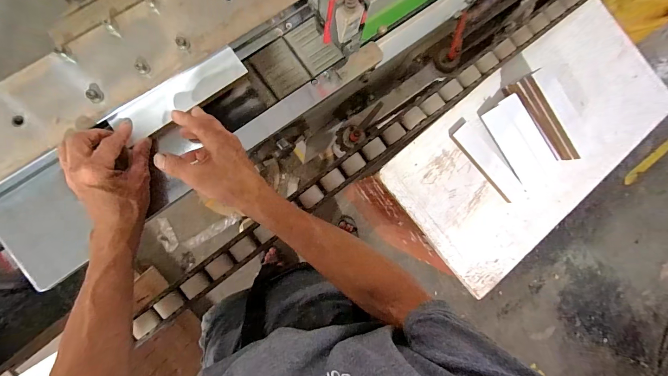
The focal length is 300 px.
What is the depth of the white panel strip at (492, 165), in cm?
63.5
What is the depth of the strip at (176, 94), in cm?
40.8
